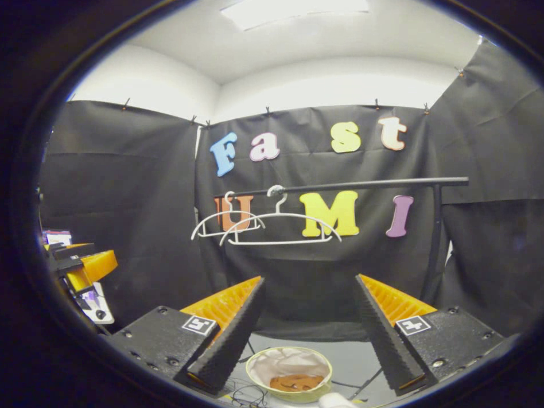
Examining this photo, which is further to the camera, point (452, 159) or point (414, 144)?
point (414, 144)

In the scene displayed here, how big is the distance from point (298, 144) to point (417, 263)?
1.140 meters

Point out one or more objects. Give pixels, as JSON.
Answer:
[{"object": "grey floor", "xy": [347, 364]}]

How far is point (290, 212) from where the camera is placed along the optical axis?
1.094 meters

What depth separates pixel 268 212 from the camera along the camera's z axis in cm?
114.7

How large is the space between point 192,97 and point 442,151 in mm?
2403

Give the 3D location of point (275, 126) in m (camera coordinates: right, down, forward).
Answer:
(0.000, -0.616, 1.192)

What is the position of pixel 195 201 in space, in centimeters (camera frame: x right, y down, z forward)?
(-62.5, -2.8, 139.8)

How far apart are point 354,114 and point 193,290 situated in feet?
5.912

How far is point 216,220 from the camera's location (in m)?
1.314

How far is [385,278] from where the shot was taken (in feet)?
2.857

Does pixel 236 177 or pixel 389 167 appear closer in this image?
pixel 389 167

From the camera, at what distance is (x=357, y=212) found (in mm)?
945

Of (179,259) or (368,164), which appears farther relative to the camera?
(179,259)

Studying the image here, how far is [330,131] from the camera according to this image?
1048mm

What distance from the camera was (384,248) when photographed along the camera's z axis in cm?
88.0

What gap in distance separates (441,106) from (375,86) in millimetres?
651

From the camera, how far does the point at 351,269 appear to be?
956 mm
